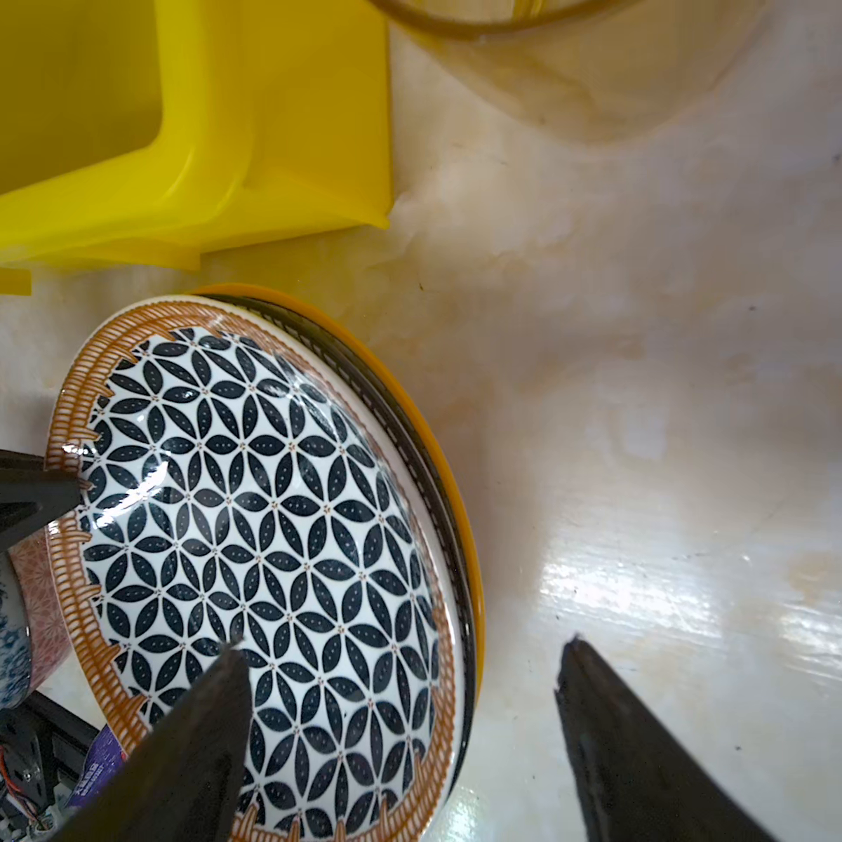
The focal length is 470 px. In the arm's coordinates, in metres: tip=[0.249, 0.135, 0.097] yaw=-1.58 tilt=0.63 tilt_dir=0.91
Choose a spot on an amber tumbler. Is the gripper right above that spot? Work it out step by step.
Amber tumbler: at (588, 68)
Where the gripper would land: (468, 586)
Error right in the picture ≈ 0.020 m
Error up in the picture ≈ 0.136 m
Picture right, in the arm's axes = (cos(yaw), sin(yaw)) = (cos(-1.58), sin(-1.58)) = (-0.009, -1.000)
Picture up, in the arm's axes = (-sin(yaw), cos(yaw)) = (1.000, -0.009)
Move = error right × picture right + error up × picture up = 0.020 × (-0.009, -1.000) + 0.136 × (1.000, -0.009) = (0.136, -0.021) m
Goal = tip + move = (0.249, 0.135) + (0.136, -0.021) = (0.385, 0.114) m
Length of the move = √(0.136² + (-0.021)²) = 0.138 m
Lined up (within 0.02 m)? 0.138 ≥ 0.02, so no
